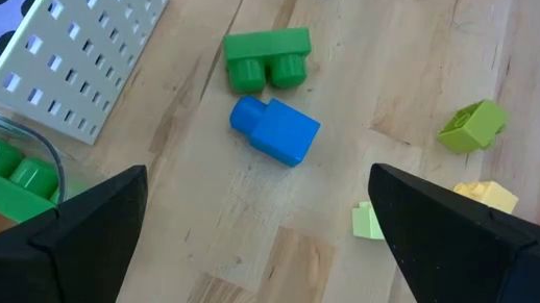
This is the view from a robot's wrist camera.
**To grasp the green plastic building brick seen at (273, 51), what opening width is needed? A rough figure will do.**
roughly 58 millimetres

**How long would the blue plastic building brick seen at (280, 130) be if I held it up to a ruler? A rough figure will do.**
I'd put the blue plastic building brick seen at (280, 130) at 58 millimetres.

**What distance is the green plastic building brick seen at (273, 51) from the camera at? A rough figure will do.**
Maybe 244 millimetres.

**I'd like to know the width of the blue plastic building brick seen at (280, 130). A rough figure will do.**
Something like 36 millimetres.

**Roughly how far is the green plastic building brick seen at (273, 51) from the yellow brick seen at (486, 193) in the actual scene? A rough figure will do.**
Best guess: 171 millimetres.

